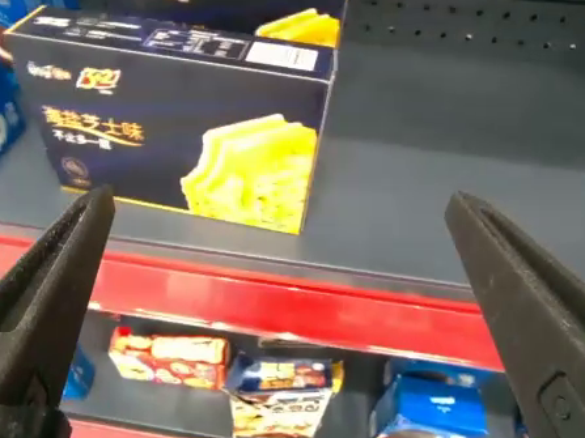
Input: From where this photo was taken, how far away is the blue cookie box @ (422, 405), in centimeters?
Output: 48.0 centimeters
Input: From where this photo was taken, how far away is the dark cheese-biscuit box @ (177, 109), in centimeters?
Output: 21.2 centimeters
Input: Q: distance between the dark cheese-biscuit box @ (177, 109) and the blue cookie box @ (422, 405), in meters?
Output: 0.440 meters
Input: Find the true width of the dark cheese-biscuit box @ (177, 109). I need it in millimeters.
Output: 107 millimeters
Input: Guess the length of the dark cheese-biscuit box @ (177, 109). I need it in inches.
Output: 6.1 inches
